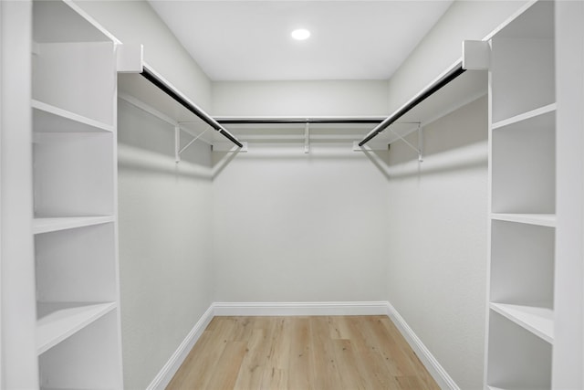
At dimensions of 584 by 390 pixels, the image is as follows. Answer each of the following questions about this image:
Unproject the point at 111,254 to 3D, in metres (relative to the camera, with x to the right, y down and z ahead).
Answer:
(-0.63, 0.21, 0.99)

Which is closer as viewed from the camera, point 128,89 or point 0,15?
point 0,15

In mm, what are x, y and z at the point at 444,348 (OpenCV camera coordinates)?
(962, 965, 1777)

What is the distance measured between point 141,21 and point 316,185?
6.14 ft

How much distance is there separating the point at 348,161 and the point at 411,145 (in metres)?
0.78

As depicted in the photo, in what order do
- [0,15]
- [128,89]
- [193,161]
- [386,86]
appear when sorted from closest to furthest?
[0,15], [128,89], [193,161], [386,86]

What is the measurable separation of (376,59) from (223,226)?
81.1 inches

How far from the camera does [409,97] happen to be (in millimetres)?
2275

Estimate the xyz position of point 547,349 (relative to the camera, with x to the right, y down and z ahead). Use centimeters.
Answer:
(90, 54, 100)

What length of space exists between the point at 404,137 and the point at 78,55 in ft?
7.40

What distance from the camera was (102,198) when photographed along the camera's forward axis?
0.98m

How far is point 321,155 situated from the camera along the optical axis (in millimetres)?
2812

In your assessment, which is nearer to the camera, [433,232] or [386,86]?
[433,232]

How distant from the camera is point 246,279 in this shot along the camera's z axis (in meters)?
2.84

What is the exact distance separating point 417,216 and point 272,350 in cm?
154

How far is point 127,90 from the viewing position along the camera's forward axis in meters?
1.37

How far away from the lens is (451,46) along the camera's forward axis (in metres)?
1.67

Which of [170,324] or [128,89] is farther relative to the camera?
[170,324]

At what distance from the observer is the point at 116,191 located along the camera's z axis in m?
1.00

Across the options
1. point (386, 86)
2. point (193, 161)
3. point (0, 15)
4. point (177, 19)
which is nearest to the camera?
point (0, 15)

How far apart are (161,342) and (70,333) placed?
112 centimetres

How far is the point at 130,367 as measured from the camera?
1463mm

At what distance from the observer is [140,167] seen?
1.55 meters
